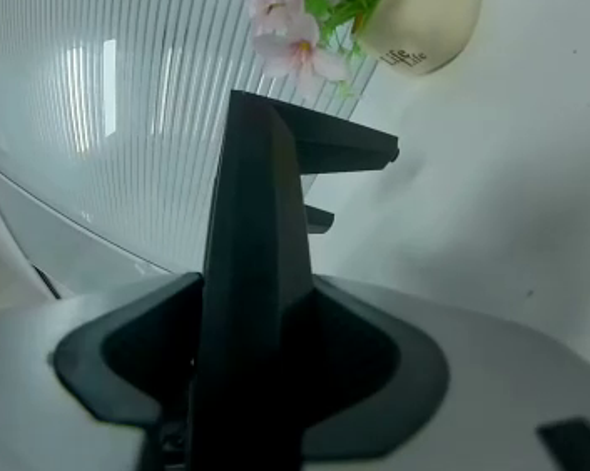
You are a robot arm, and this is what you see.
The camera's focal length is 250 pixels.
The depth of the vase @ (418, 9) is 0.130 m.
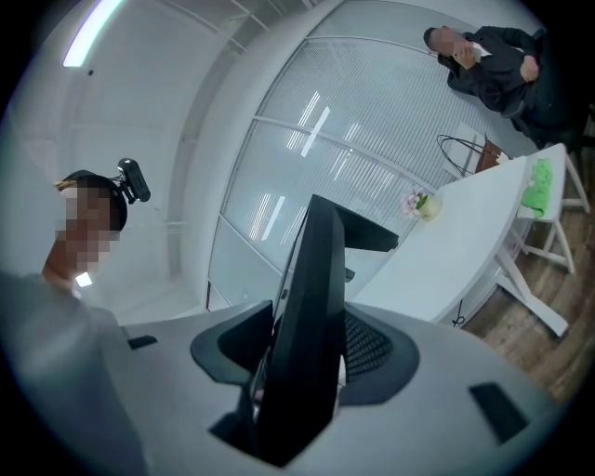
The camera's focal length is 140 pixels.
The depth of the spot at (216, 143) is 1.372 m.
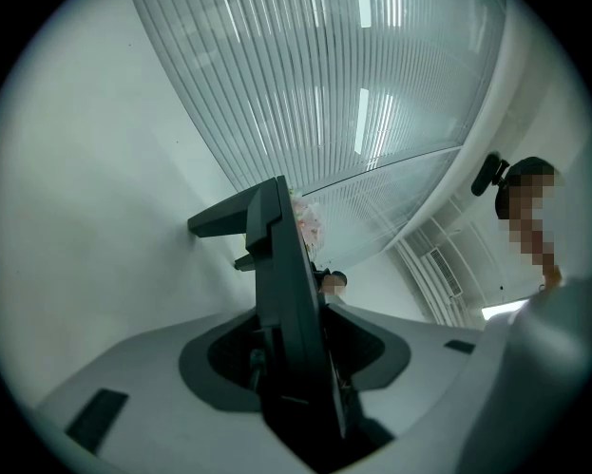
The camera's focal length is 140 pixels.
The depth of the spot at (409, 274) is 2.245 m.
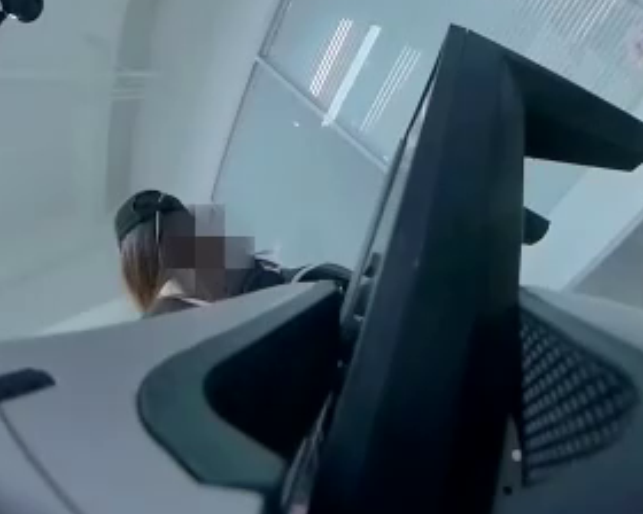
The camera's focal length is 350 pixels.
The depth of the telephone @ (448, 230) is 0.090 m.
